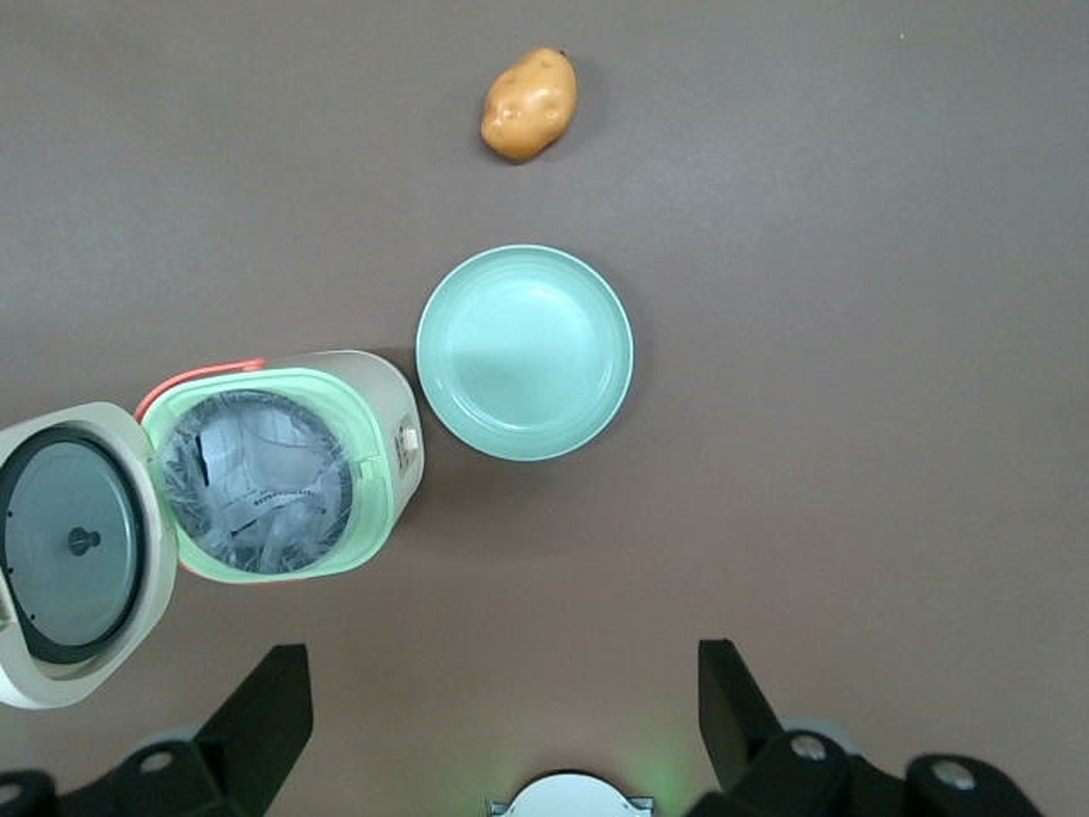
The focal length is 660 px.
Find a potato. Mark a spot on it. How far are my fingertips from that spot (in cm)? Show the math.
Where the fingertips would meet: at (510, 635), depth ~ 15.5 cm
Potato: at (528, 102), depth ~ 53.3 cm
Forward = object depth - fingertip depth = 53.3 - 15.5 = 37.8 cm
Right of the fingertips ~ -1.0 cm
Down from the fingertips ~ -30.4 cm
Distance = sqrt(forward**2 + right**2 + down**2) = sqrt(37.8**2 + (-1.0)**2 + (-30.4)**2) = 48.5 cm
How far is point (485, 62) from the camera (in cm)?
57.2
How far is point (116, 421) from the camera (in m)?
0.454
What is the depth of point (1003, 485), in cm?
63.7
